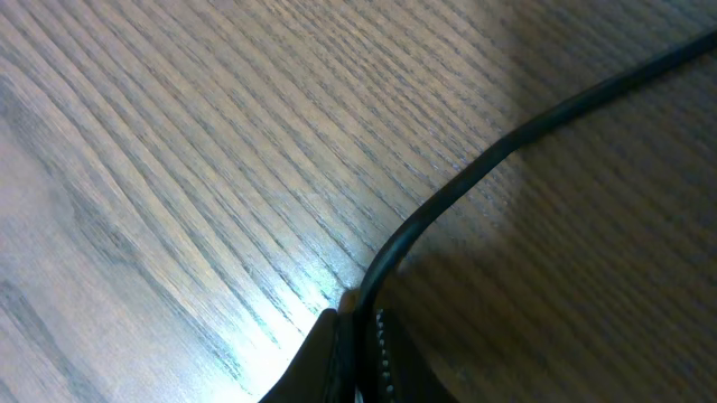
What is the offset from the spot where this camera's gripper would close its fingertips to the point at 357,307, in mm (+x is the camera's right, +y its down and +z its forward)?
(0, -6, 2)

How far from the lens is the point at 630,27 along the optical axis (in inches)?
3.53

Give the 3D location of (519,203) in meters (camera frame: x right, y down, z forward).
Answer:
(0.040, 0.000, 0.093)

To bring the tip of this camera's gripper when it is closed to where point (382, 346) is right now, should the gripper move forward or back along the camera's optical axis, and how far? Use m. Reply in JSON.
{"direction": "back", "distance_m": 0.021}

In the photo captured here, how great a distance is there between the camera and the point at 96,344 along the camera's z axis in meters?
0.116

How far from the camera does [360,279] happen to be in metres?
0.100

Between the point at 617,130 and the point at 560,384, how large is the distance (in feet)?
0.210

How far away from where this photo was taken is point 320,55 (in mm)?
106

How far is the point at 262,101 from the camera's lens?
4.27 inches

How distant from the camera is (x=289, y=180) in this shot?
0.105 metres

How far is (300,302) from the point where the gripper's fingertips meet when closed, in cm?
1.8

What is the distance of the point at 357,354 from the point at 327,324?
0.050ft

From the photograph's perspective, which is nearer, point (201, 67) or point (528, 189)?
point (528, 189)

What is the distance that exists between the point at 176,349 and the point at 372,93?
96 mm

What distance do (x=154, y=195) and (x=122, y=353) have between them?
0.051 metres

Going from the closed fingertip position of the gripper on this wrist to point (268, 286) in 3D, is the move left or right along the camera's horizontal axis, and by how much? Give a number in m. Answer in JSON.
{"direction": "left", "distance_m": 0.026}

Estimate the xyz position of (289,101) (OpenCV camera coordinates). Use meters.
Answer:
(-0.021, -0.030, 0.107)

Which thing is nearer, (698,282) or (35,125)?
(698,282)

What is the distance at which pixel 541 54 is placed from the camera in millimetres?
94

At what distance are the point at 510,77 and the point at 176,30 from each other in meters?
0.103

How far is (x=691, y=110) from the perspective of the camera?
86 millimetres

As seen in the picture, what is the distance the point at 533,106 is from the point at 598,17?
2.7 centimetres

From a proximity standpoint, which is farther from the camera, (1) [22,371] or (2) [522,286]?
(1) [22,371]

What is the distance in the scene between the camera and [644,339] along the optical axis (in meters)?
0.085

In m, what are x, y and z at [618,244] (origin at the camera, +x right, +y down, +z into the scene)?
(0.062, 0.010, 0.087)
